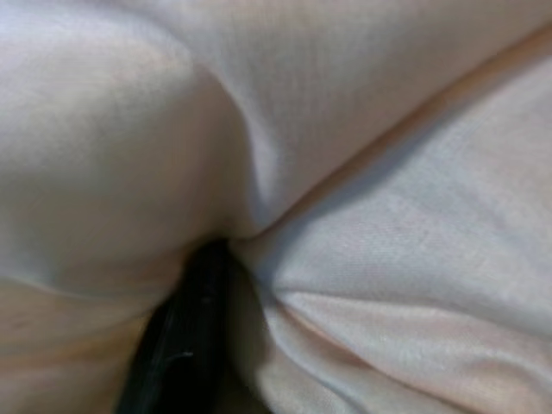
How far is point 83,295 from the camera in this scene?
2.84 inches

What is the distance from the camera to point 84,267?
68 millimetres

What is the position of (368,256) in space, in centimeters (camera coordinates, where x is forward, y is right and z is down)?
(6.3, 1.7, 1.0)

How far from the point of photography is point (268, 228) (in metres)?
0.077

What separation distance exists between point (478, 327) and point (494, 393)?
0.010 m

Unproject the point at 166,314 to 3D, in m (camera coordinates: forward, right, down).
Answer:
(0.073, -0.023, 0.024)

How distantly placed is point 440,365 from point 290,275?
0.032m

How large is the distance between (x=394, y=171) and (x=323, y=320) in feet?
0.113

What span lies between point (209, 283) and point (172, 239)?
0.49 inches

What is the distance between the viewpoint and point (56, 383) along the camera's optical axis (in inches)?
2.80

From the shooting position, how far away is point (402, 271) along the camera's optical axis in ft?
0.200

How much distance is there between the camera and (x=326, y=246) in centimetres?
6.8

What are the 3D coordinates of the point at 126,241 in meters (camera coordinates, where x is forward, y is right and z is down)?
(0.068, -0.029, 0.008)

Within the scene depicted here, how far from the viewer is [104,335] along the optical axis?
0.075m

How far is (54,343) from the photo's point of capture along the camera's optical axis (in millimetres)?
72

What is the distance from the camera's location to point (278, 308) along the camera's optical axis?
79 mm
